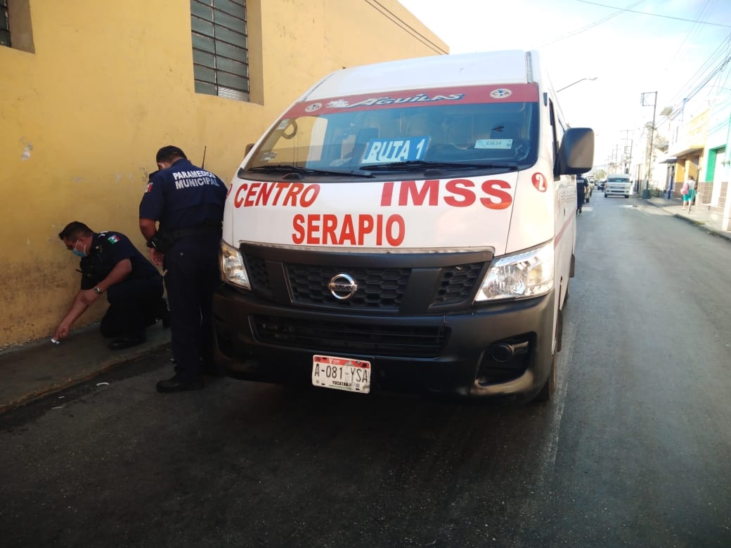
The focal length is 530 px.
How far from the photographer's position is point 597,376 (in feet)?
13.3

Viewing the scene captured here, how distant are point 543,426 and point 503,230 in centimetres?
140

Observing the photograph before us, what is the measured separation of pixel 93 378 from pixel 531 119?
375cm

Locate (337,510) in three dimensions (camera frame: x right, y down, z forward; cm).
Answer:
(-13, 110, 246)

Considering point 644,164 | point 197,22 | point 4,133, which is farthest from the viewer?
point 644,164

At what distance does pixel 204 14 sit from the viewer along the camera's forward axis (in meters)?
6.73

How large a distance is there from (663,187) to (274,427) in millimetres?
52969

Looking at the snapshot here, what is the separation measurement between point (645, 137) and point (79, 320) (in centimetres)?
6955

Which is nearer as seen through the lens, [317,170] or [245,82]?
[317,170]

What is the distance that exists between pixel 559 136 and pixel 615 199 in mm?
41071

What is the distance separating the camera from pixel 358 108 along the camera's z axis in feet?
11.6

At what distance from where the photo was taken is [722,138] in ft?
75.2

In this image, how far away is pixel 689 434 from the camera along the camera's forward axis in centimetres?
315

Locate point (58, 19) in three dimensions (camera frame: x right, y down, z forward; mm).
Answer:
(-2744, -2279, 4742)

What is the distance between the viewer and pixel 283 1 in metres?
7.86

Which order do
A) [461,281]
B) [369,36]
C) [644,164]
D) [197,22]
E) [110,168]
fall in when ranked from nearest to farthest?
[461,281]
[110,168]
[197,22]
[369,36]
[644,164]

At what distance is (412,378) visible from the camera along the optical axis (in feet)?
8.38

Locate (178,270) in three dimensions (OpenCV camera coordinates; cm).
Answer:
(-130, -2, 368)

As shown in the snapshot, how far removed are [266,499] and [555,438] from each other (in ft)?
5.54

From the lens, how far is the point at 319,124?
3.63m

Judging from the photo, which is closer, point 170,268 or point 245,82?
point 170,268

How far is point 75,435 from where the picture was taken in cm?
325

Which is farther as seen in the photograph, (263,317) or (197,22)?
(197,22)
